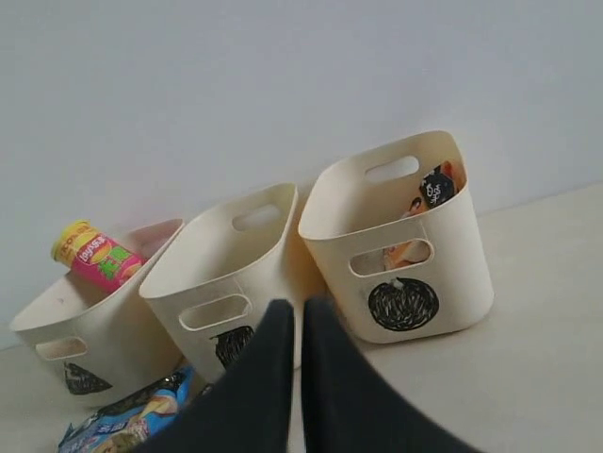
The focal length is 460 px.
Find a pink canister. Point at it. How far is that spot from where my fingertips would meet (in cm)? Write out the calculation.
Where the fingertips would meet: pixel (296, 330), depth ≈ 12.0 cm
Pink canister: pixel (94, 257), depth ≈ 65.7 cm
Ahead = object depth − fingertip depth = 65.7 − 12.0 = 53.7 cm
Right of the fingertips ≈ -28.6 cm
Down from the fingertips ≈ 3.9 cm
Total distance = √(ahead² + right² + down²) = √(53.7² + (-28.6)² + 3.9²) = 61.0 cm
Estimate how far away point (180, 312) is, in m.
0.490
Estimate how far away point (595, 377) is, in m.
0.375
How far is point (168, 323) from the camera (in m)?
0.501
